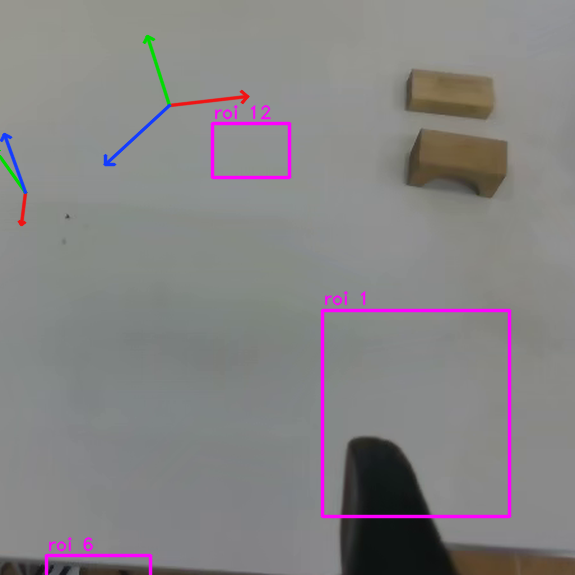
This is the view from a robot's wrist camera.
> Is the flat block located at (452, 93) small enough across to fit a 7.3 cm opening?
Yes.
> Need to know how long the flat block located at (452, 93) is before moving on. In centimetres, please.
6.4 cm.
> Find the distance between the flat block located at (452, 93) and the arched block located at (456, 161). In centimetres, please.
7.7 cm.
